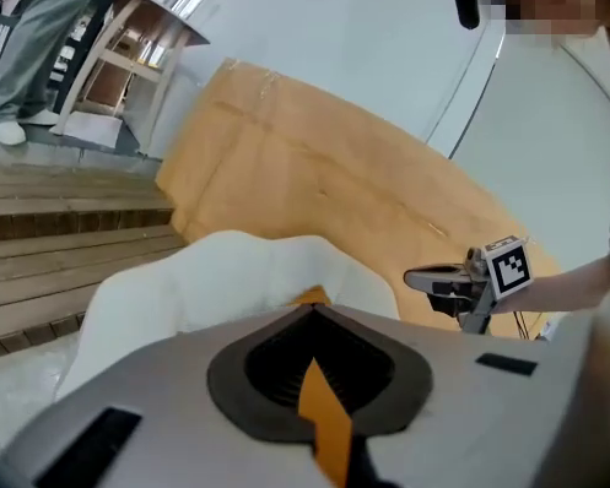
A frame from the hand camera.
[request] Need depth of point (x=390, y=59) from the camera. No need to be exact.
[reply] 19 inches.
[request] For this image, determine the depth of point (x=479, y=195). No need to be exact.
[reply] 18 inches.
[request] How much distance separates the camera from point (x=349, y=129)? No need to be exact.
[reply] 22 inches.
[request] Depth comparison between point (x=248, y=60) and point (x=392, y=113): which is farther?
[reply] Point (x=248, y=60).
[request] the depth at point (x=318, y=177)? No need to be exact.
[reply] 25 inches.
